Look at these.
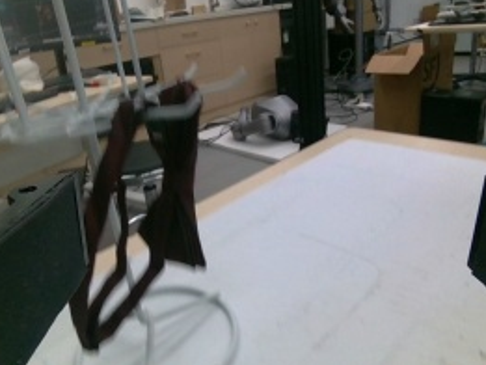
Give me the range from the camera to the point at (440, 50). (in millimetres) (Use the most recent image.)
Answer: About 2260mm.
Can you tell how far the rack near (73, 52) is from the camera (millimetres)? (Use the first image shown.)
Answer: Looks like 250mm.
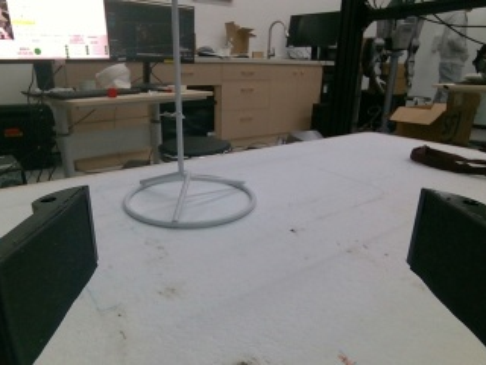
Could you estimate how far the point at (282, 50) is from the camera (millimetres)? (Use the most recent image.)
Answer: That's 3615mm.
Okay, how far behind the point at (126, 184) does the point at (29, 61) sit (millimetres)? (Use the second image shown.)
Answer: Roughly 1028mm farther from the camera.
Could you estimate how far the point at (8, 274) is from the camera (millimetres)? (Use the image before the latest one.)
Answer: 63mm.
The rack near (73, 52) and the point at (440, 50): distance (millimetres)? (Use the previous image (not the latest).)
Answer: About 2443mm apart.
